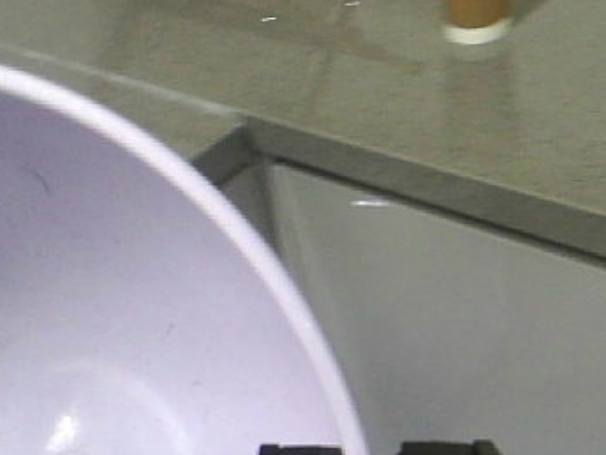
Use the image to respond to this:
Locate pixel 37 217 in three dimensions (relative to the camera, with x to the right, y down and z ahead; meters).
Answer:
(-0.045, -0.001, 0.156)

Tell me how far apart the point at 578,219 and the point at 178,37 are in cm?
52.7

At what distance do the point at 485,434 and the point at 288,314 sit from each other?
0.798 metres

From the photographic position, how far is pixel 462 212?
27.85 inches

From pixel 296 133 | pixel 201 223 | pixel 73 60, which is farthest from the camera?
pixel 73 60

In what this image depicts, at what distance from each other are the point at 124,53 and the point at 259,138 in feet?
0.779

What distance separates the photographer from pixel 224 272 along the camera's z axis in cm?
14.8

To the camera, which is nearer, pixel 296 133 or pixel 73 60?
pixel 296 133

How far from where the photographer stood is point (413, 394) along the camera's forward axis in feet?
3.025

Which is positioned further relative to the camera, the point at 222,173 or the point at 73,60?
the point at 73,60

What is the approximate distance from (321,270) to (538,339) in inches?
9.66

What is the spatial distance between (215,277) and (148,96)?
0.764 m

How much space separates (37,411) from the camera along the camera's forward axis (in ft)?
0.577

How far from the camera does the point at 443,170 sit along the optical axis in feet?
2.271

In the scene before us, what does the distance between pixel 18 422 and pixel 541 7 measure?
80.0cm

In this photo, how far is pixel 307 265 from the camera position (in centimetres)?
90.3

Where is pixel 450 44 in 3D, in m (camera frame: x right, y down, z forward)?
(0.143, -0.177, 0.849)

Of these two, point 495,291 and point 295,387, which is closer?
point 295,387

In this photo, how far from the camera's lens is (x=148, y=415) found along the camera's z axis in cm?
17.4

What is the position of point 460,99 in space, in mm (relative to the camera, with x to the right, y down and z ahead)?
(139, -113, 767)

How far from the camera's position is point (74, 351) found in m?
0.174

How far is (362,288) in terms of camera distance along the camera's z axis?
86.6 cm

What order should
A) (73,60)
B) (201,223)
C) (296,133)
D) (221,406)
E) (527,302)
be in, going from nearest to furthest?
(201,223) < (221,406) < (527,302) < (296,133) < (73,60)
